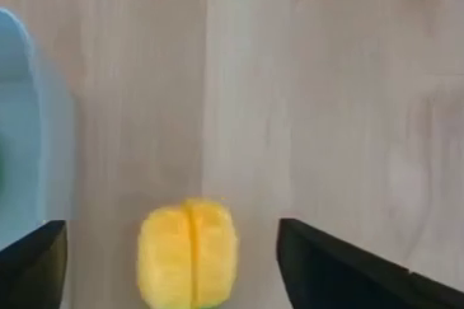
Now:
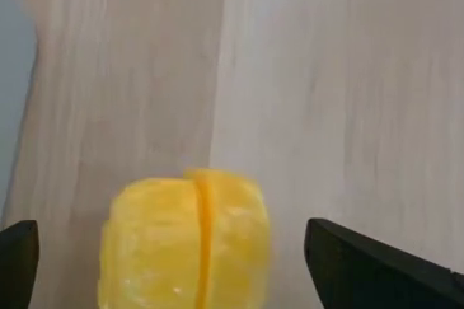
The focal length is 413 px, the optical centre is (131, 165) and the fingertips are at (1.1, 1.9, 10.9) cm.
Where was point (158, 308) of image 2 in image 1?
[171, 285]
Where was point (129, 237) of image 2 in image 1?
[151, 248]
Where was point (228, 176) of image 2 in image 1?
[207, 206]
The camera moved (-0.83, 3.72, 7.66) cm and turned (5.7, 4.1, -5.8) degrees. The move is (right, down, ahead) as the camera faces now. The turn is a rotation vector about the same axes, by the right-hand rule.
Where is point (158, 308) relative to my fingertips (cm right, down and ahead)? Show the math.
Same point in image 1: (171, 285)
Lens distortion: small
Without the rotation = (171, 285) rotated by (-5.7, -4.1, 5.8) degrees = (127, 333)
Shift in x = 127 - 158 = -31 px
Pixels from centre = 127 - 131 = -4 px
Depth = (focal length × move right - pixels from centre × move ahead) / shift = (413 × (-0.83) - (-4) × 7.66) / (-31) = (-342.79 - (-30.64)) / (-31) = -312.15 / (-31) = 10.1 cm
Right of the camera = (x - centre x) × depth / focal length = (158 - 131) × 10.1 / 413 = 0.7 cm
Down from the camera = (y - centre y) × depth / focal length = (308 - 165) × 10.1 / 413 = 3.5 cm
Offset = (right, down, depth) - fingertips = (0.7, 3.5, 10.1) - (1.1, 1.9, 10.9) = (-0.4, 1.6, -0.8) cm
Between the fingers? maybe
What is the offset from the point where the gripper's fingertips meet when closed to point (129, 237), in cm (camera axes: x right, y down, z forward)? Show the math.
Same point in image 1: (151, 248)
Lens distortion: small
Without the rotation = (151, 248) rotated by (-5.7, -4.1, 5.8) degrees = (111, 292)
Shift in y = 292 - 237 = 55 px
Pixels from centre = 292 - 165 = 127 px
Depth = (focal length × move down - pixels from centre × move ahead) / shift = (413 × 3.72 - 127 × 7.66) / 55 = (1536.36 - 972.82) / 55 = 563.54 / 55 = 10.2 cm
Right of the camera = (x - centre x) × depth / focal length = (129 - 131) × 10.2 / 413 = 0.0 cm
Down from the camera = (y - centre y) × depth / focal length = (237 - 165) × 10.2 / 413 = 1.8 cm
Offset = (right, down, depth) - fingertips = (0.0, 1.8, 10.2) - (1.1, 1.9, 10.9) = (-1.1, -0.1, -0.7) cm
Between the fingers? yes
